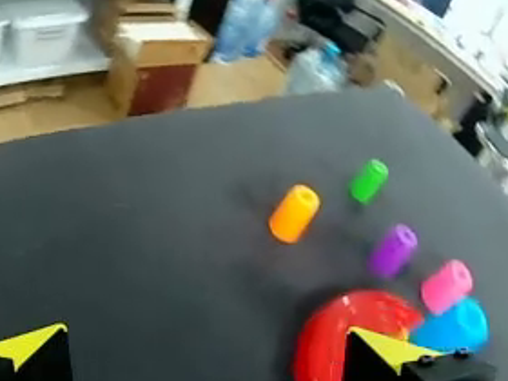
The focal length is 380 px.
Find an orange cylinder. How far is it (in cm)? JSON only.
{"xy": [296, 209], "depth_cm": 37.3}
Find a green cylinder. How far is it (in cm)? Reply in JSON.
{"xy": [369, 182], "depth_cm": 47.1}
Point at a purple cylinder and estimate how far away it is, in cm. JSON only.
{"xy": [398, 245], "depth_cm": 38.7}
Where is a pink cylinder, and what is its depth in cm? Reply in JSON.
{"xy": [450, 285], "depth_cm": 36.0}
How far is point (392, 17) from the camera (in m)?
2.52
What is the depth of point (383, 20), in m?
2.68
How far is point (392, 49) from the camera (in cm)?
228.5
